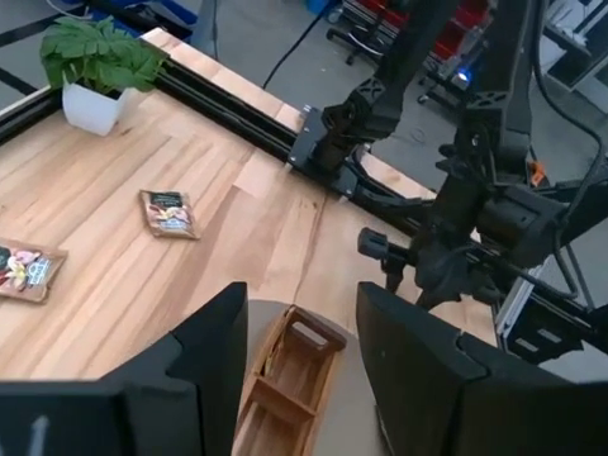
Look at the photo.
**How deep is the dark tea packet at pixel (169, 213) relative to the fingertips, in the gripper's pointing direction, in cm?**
38.4 cm

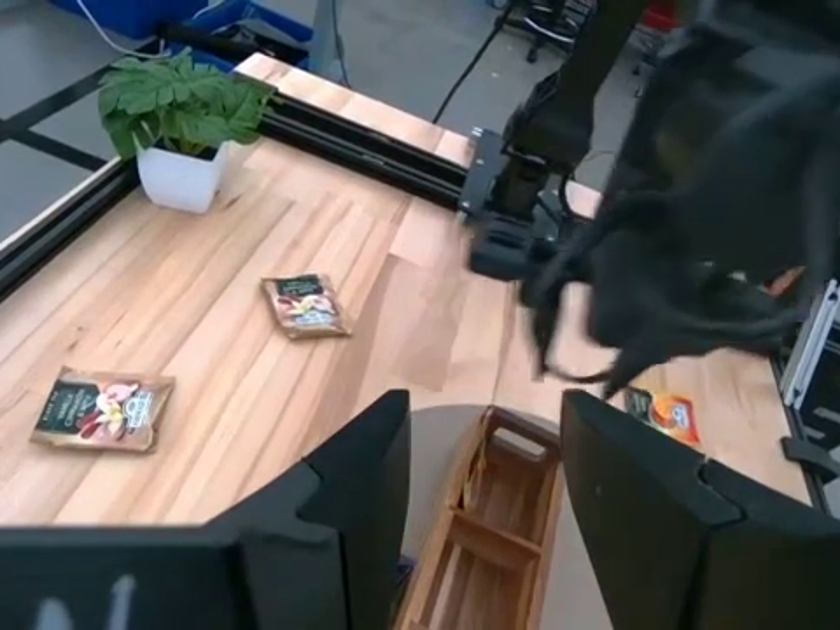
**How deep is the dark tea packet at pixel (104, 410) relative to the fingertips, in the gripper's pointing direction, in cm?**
24.4 cm

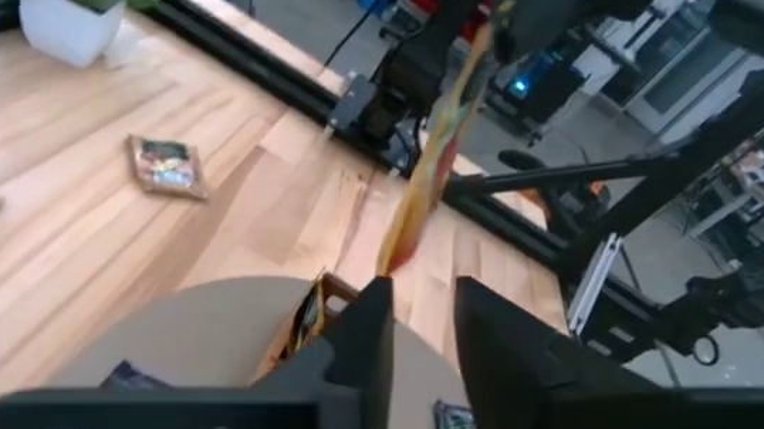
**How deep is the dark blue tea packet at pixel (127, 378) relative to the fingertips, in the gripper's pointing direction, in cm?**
14.0 cm

